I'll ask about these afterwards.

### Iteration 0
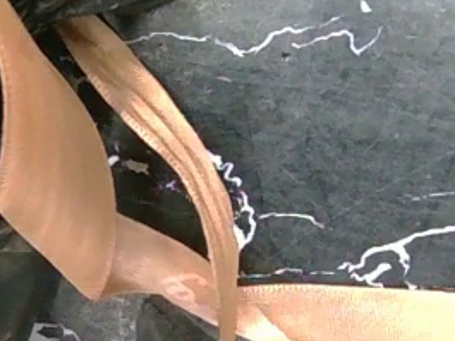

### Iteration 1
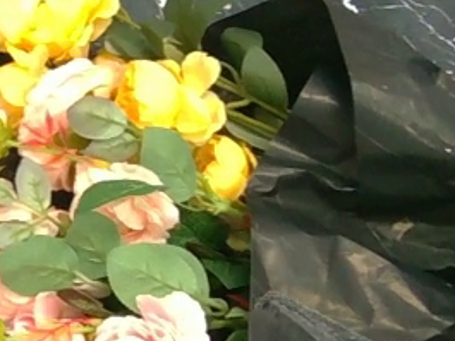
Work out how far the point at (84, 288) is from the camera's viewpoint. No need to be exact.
~38 cm
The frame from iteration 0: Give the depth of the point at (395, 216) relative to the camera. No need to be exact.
~17 cm
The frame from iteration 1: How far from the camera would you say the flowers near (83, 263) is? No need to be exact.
~37 cm
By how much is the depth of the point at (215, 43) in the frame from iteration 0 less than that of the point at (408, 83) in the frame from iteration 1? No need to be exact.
24 cm
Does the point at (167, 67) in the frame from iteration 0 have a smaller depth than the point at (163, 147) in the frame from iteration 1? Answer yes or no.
Yes
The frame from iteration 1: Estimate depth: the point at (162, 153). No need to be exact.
~39 cm
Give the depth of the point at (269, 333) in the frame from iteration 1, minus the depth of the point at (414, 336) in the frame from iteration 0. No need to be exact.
-3 cm
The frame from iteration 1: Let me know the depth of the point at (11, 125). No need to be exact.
~41 cm
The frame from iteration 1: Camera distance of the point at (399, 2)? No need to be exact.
~55 cm
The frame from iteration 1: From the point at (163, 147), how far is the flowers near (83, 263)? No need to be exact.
~7 cm
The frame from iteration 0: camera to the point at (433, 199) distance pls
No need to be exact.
~17 cm
